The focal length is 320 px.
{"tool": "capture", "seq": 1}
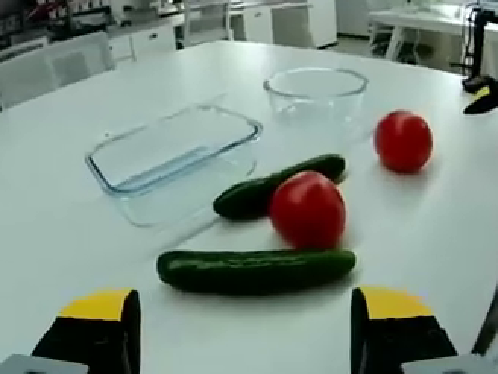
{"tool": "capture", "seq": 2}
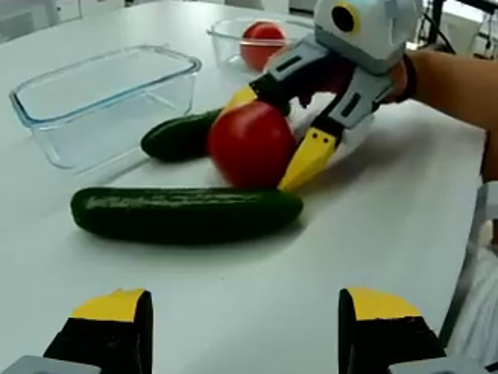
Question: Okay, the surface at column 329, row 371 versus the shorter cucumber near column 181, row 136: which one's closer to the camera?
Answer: The surface at column 329, row 371, it seems.

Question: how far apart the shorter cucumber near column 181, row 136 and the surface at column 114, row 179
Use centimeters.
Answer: Best guess: 7.0cm.

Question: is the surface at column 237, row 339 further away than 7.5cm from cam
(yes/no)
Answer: Yes

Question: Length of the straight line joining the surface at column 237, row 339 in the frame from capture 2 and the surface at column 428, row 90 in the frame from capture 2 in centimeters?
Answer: I'd say 30.2cm.

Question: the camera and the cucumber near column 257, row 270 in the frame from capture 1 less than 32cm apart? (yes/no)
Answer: Yes

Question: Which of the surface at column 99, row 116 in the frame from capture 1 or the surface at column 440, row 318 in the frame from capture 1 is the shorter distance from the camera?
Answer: It looks like the surface at column 440, row 318 in the frame from capture 1 is nearer.

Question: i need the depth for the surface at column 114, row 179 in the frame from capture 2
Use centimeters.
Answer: Somewhere near 25.8cm.

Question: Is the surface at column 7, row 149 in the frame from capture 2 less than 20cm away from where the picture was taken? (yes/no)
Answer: No

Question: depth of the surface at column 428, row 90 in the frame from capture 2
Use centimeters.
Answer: Around 29.6cm.

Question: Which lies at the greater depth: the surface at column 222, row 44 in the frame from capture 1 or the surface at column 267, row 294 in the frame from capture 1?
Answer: It would be the surface at column 222, row 44 in the frame from capture 1.

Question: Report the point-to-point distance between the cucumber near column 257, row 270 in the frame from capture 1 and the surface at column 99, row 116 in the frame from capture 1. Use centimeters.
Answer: It's about 56.0cm.

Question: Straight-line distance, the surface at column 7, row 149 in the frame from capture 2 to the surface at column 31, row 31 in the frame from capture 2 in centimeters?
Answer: I get 90.7cm.

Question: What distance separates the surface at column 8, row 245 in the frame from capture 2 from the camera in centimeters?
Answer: Approximately 19.1cm.

